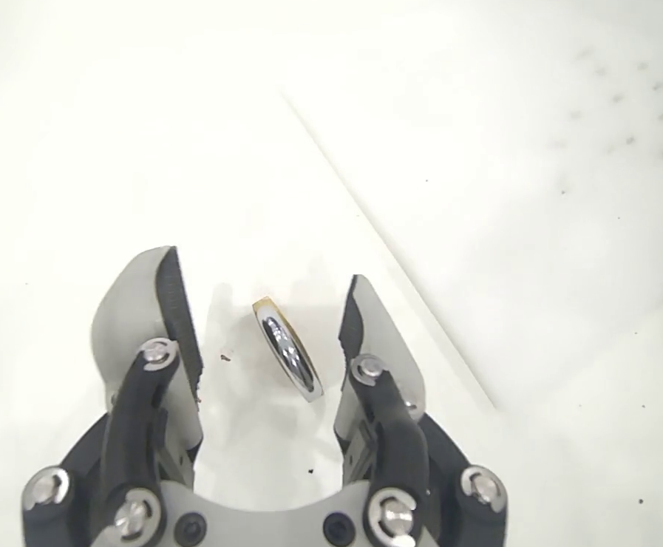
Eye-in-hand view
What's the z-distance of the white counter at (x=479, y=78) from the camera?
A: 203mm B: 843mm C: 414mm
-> A
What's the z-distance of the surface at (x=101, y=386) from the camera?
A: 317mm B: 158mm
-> B
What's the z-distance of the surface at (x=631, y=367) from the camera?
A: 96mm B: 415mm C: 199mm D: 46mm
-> C
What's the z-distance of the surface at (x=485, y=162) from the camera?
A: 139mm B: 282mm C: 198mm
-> C
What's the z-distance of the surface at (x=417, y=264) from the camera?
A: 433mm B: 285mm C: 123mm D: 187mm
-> D
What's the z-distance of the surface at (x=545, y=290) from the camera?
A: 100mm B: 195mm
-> B
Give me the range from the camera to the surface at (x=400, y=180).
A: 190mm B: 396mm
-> A
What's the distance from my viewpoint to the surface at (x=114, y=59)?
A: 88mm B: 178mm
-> B
